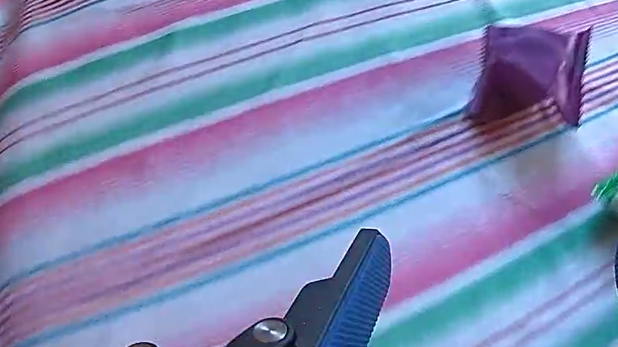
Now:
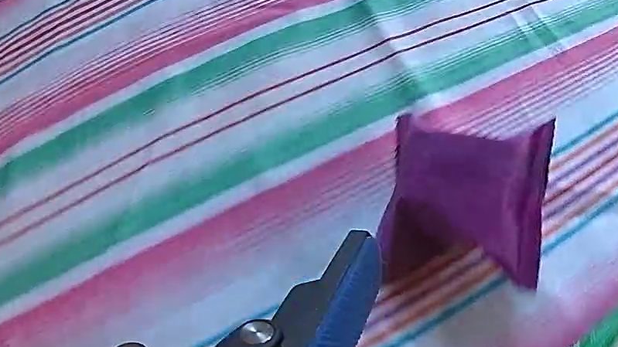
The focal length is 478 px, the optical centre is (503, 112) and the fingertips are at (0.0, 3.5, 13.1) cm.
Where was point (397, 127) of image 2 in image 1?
[484, 36]
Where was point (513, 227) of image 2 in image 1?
[565, 89]
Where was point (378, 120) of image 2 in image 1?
[470, 30]
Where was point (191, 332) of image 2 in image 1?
[329, 149]
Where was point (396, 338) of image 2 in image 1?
[480, 162]
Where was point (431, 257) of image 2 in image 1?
[507, 114]
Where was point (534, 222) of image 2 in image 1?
[576, 91]
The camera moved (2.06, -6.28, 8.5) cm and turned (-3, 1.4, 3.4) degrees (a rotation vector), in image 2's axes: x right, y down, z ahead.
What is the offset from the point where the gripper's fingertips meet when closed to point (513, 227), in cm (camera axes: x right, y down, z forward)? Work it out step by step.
Same point in image 1: (565, 89)
Lens distortion: small
Without the rotation = (565, 89) rotated by (3, -1.4, -3.4) degrees = (551, 61)
Parallax in y = 61 - 227 = -166 px
Pixels from centre = 61 - 112 = -51 px
Depth = (focal length * move down - pixels from centre * move ahead) / parallax = (478 * (-6.28) - (-51) * 8.5) / (-166) = (-3001.84 - (-433.5)) / (-166) = -2568.34 / (-166) = 15.5 cm
Right of the camera = (x - centre x) * depth / focal length = (513 - 503) * 15.5 / 478 = 0.3 cm
Down from the camera = (y - centre y) * depth / focal length = (227 - 112) * 15.5 / 478 = 3.7 cm
Offset = (right, down, depth) - fingertips = (0.3, 3.7, 15.5) - (0.0, 3.5, 13.1) = (0.3, 0.2, 2.4) cm
If I closed now, would that point be between the fingertips? no
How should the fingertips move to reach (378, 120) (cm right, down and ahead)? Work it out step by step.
Same point in image 1: (470, 30)
Lens distortion: small
Without the rotation = (470, 30) rotated by (3, -1.4, -3.4) degrees = (452, 6)
Parallax in y = 6 - 120 = -114 px
Pixels from centre = 6 - 112 = -106 px
Depth = (focal length * move down - pixels from centre * move ahead) / parallax = (478 * (-6.28) - (-106) * 8.5) / (-114) = (-3001.84 - (-901)) / (-114) = -2100.84 / (-114) = 18.4 cm
Right of the camera = (x - centre x) * depth / focal length = (378 - 503) * 18.4 / 478 = -4.8 cm
Down from the camera = (y - centre y) * depth / focal length = (120 - 112) * 18.4 / 478 = 0.3 cm
Offset = (right, down, depth) - fingertips = (-4.8, 0.3, 18.4) - (0.0, 3.5, 13.1) = (-4.8, -3.2, 5.3) cm
If I closed now, would that point be between the fingertips? no
